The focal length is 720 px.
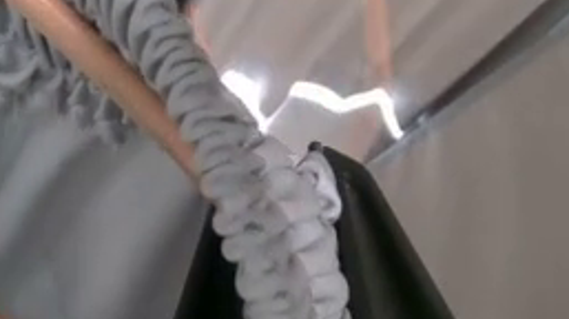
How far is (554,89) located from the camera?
4.349 feet

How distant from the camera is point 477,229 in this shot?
1.429 m

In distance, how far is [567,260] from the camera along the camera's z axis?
127.4 cm

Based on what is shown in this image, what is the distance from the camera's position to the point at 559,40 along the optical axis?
1.332 m

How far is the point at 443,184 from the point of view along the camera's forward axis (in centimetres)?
150.1

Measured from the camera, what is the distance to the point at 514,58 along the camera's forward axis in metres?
1.413

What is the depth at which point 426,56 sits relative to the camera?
1.601 meters

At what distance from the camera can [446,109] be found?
1.525 meters

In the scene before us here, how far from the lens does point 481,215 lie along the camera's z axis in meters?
1.423
